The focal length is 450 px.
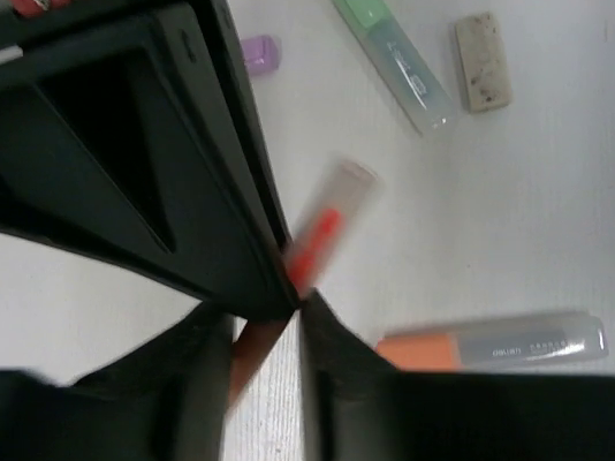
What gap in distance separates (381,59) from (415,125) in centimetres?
4.4

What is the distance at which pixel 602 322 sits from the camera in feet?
0.81

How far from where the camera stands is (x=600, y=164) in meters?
0.25

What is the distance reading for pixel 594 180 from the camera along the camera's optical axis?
0.825 ft

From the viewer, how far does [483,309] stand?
0.26 m

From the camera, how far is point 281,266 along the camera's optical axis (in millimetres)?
115

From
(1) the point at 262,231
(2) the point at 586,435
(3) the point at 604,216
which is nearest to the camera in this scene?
(2) the point at 586,435

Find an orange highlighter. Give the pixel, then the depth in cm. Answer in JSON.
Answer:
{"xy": [493, 346], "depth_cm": 24.5}

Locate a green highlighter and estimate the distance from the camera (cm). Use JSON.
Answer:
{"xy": [389, 46], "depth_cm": 27.0}

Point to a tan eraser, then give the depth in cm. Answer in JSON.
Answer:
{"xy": [481, 62], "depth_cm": 25.9}

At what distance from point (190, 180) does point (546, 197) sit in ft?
0.74

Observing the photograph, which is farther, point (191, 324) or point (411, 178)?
point (411, 178)

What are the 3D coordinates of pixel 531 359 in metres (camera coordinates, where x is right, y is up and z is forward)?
(0.118, -0.068, 0.240)

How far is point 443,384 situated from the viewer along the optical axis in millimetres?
34

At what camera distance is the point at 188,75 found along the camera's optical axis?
0.07m

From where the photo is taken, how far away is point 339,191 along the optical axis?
11.1 centimetres

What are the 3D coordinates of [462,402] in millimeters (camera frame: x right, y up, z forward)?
(11, -13, 33)

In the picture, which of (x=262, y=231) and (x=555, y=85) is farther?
(x=555, y=85)

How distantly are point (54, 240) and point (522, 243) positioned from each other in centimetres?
23.9
